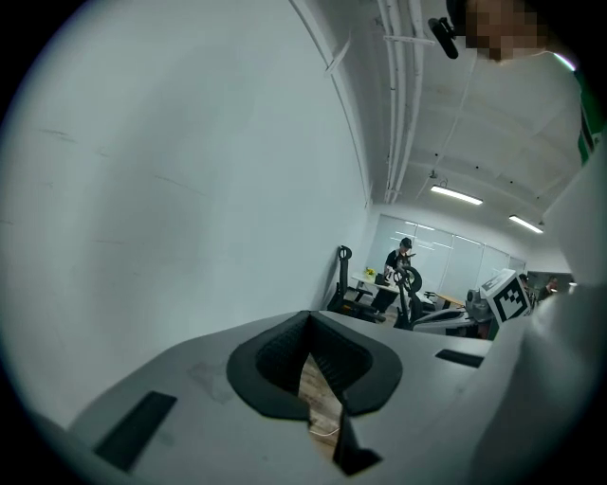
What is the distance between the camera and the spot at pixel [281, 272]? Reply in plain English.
The camera is separated from the spot at pixel [281, 272] by 739mm.

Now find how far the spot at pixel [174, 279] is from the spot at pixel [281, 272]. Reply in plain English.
The distance separating the spot at pixel [281, 272] and the spot at pixel [174, 279] is roughly 499mm.

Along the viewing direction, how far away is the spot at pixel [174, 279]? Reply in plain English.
The spot at pixel [174, 279] sits 294mm from the camera.

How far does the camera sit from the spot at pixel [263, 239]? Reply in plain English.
The distance from the camera to the spot at pixel [263, 239] comes out to 561mm.

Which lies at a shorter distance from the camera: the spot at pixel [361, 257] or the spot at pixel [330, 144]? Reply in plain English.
Comparing how far the spot at pixel [361, 257] and the spot at pixel [330, 144] are from the camera, the nearer is the spot at pixel [330, 144].

